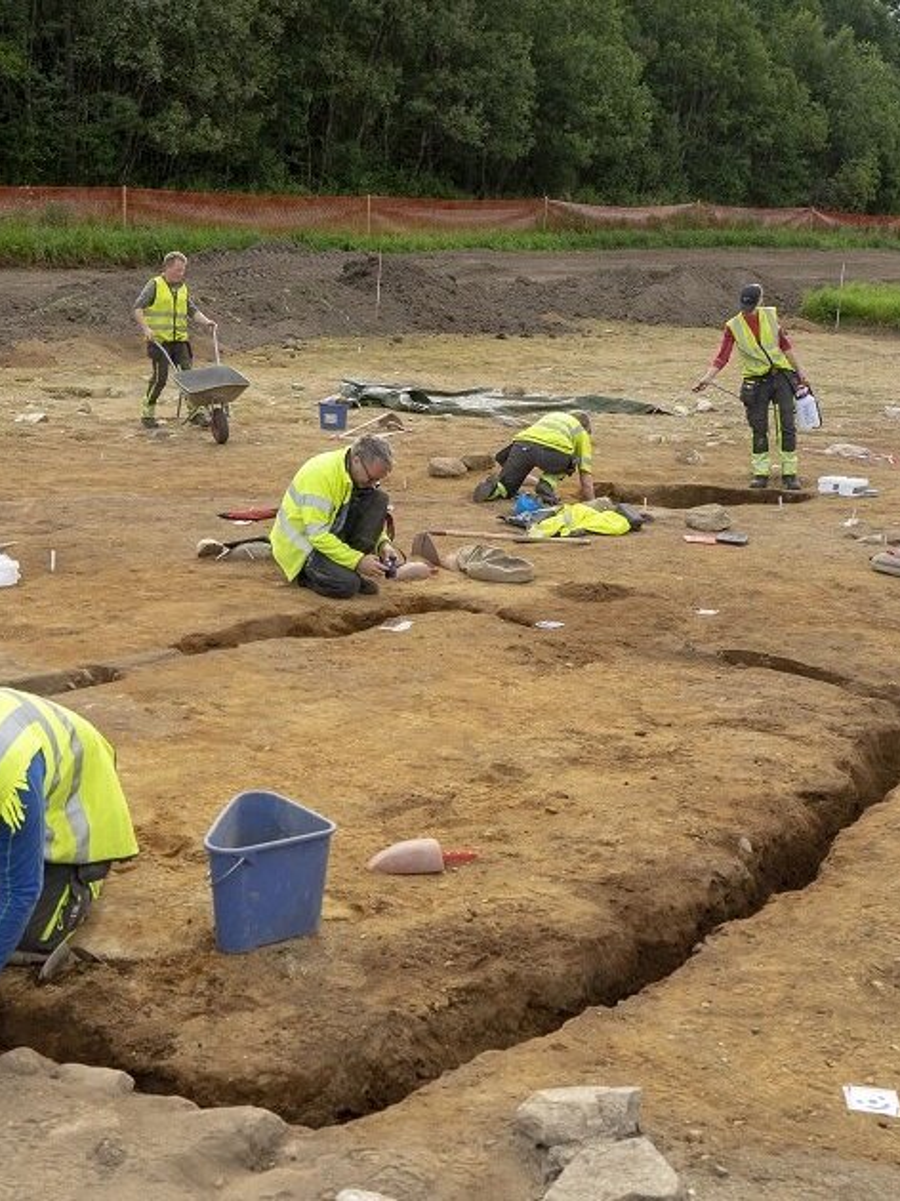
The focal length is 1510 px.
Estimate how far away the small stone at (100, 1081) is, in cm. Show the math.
Edge pixels: (56, 1071), (135, 1086)
Physical size ≈ 20.1 cm
Size in pixels = sqrt((135 - 56)^2 + (1086 - 1071)^2) = 80 px
Distance = focal length * physical size / size in pixels = 1510 * 20.1 / 80 = 379.4 cm
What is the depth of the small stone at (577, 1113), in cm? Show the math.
Edge pixels: (514, 1121), (641, 1106)
Physical size ≈ 29.6 cm
Size in pixels = sqrt((641 - 514)^2 + (1121 - 1106)^2) = 128 px
Distance = focal length * physical size / size in pixels = 1510 * 29.6 / 128 = 349.2 cm
